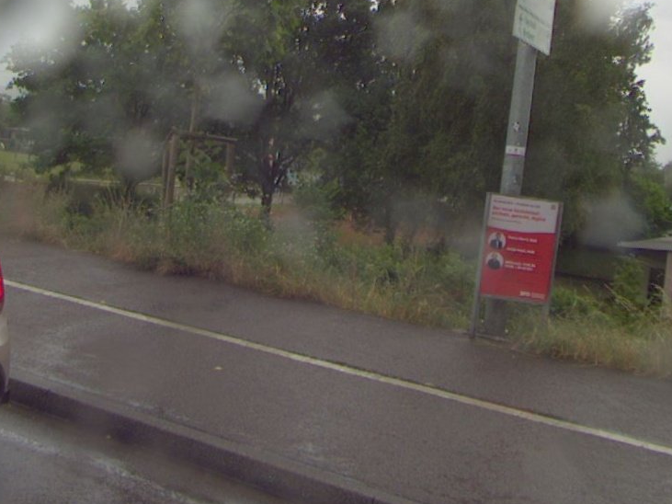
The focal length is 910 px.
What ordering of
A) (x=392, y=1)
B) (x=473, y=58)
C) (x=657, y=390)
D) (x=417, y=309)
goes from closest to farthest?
1. (x=657, y=390)
2. (x=417, y=309)
3. (x=392, y=1)
4. (x=473, y=58)

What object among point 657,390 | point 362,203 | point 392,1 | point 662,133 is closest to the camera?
point 657,390

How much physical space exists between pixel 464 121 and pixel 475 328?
2570cm

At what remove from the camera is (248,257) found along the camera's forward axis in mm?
9300

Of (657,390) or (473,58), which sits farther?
(473,58)

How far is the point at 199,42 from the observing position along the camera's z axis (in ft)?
37.1

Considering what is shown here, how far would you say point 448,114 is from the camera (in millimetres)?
34190

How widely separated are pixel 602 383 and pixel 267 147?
118ft

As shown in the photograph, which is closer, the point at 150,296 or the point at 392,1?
the point at 150,296

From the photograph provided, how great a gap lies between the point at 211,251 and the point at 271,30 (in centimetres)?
283

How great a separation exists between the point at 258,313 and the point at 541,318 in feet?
10.2

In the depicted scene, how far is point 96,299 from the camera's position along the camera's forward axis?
7697 mm

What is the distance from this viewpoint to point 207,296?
28.0 feet

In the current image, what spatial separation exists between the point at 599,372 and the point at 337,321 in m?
2.19

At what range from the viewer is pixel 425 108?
32602mm

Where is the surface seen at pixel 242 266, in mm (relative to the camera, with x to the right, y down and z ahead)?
(-966, 139, 9309)

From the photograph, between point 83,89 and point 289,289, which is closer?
point 289,289

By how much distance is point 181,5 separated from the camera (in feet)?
38.6

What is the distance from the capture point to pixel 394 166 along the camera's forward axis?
120 feet

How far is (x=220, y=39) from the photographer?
1107 centimetres

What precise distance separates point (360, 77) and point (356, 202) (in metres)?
5.29

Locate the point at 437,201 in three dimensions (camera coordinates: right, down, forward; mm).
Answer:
(3725, -1849, 34614)

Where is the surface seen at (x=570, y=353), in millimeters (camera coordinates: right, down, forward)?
(1935, 802, 7938)
